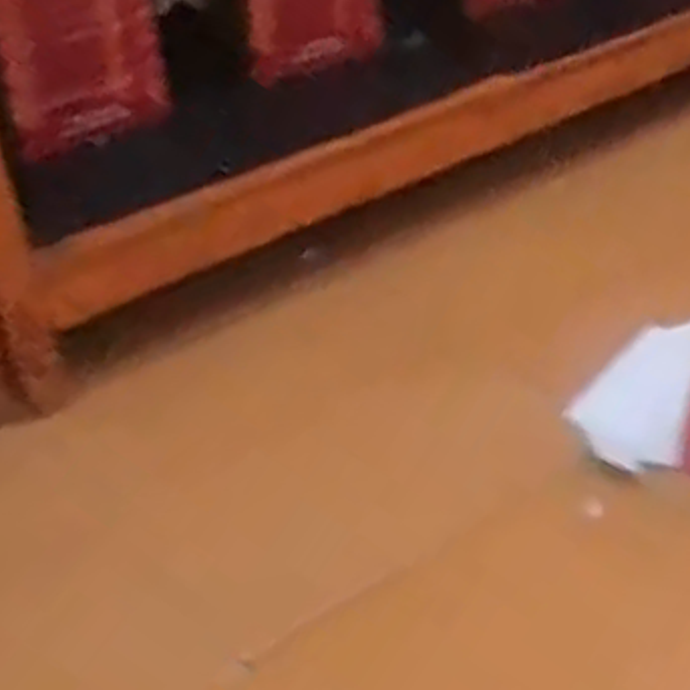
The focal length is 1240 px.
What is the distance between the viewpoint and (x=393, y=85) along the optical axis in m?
1.55

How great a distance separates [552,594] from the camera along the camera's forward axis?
38.89 inches

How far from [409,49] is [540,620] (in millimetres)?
822

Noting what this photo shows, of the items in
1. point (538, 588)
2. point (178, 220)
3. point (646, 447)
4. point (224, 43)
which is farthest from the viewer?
point (224, 43)

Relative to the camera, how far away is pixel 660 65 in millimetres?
1560

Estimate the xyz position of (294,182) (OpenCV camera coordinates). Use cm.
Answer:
(-5.3, -17.4, 133.2)

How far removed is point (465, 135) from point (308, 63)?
20.1cm

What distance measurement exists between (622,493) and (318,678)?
1.010ft

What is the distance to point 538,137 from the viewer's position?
5.006ft

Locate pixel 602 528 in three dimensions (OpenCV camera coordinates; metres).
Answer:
(0.220, 0.157, 1.041)

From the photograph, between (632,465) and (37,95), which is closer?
(632,465)

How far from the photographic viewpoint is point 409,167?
1398 millimetres

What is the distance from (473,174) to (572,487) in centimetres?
52.9

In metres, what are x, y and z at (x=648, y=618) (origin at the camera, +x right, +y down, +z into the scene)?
(0.241, 0.218, 0.968)

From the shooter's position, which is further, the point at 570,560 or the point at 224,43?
the point at 224,43

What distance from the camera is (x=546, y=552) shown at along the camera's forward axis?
1017mm

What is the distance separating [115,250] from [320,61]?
394 mm

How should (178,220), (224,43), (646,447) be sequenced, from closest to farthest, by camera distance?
(646,447) < (178,220) < (224,43)

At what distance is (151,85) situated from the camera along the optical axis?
1.36 metres

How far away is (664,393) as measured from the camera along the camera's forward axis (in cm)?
111.2

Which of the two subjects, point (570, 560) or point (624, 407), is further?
point (624, 407)

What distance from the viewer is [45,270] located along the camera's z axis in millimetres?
1174

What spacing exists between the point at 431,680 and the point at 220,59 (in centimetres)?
79.2
